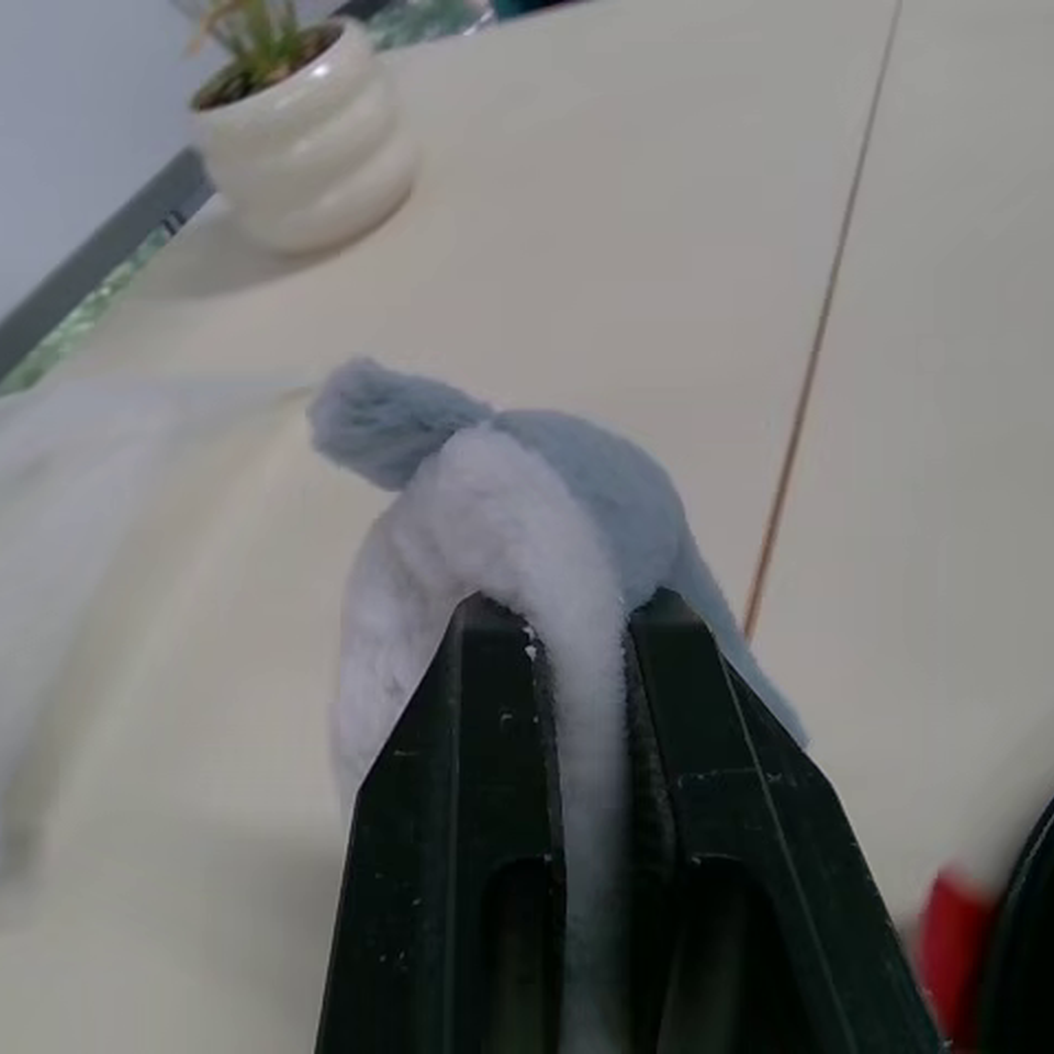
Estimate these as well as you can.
- What does the plant pot measure across? Round it.
- roughly 10 cm
- Compute the depth of the plant pot in camera coordinates. Round it.
- 41 cm or so.
